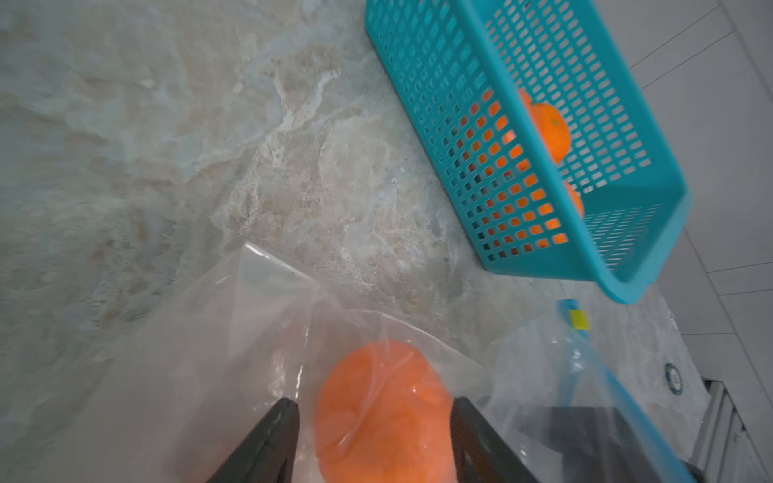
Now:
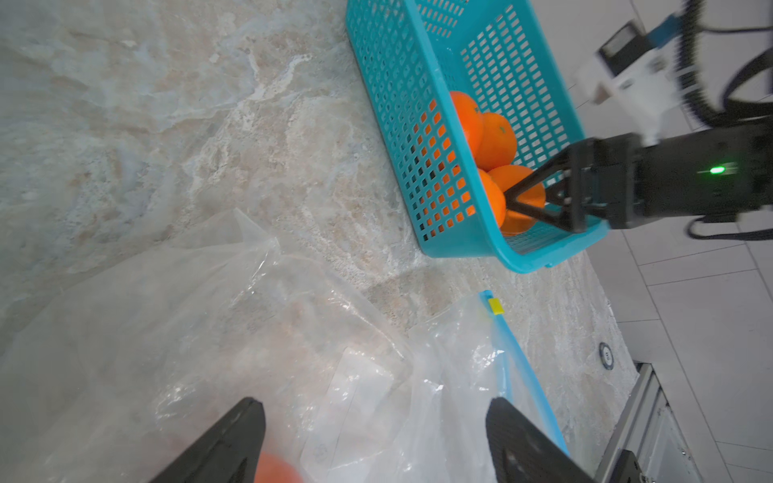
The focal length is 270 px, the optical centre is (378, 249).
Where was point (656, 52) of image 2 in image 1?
moved
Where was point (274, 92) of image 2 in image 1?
[303, 119]
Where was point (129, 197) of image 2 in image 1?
[156, 262]
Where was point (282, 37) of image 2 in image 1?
[308, 54]
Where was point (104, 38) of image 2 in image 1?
[120, 81]
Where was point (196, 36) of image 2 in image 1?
[217, 64]
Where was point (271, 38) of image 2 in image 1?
[297, 56]
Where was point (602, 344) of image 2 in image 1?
[668, 366]
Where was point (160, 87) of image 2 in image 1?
[182, 129]
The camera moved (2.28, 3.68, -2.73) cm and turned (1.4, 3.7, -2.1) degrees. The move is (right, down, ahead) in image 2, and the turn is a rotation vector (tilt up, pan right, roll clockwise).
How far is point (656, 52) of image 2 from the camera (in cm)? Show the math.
In image 1: it moved, so can't triangulate
Estimated depth ≈ 18.3 cm
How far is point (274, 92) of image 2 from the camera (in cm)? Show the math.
In image 1: (303, 119)
Lens distortion: small, but non-square pixels can throw off triangulation
Estimated depth ≈ 24.3 cm
